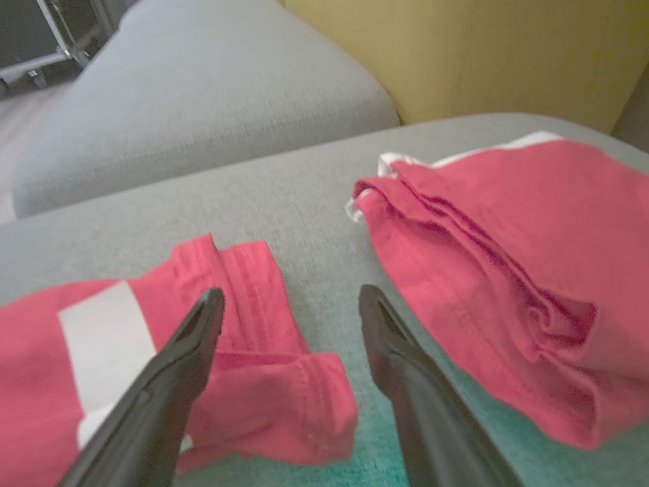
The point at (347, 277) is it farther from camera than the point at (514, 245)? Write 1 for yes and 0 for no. 1
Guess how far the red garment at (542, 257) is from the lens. 11.8 centimetres
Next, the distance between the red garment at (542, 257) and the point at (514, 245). 0.9 centimetres
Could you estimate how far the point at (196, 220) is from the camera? 21.8 centimetres
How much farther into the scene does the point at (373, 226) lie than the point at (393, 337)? 6.4 centimetres
